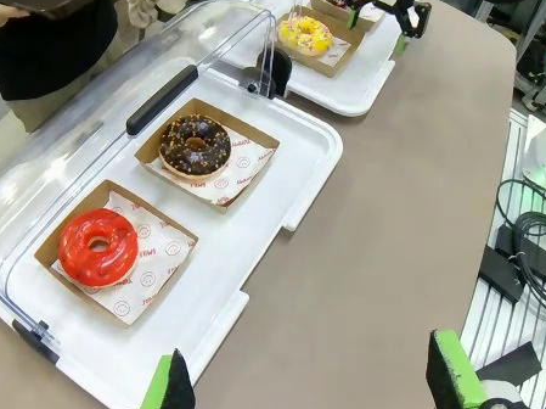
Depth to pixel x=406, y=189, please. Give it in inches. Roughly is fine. Depth: 24 inches.
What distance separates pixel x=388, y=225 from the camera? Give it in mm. 571 millimetres or so.
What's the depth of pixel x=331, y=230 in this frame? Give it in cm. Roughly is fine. It's 55 centimetres away.
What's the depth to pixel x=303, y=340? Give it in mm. I'd say 471 millimetres.
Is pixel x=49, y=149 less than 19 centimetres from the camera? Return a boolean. False
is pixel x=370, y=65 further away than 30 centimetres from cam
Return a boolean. True
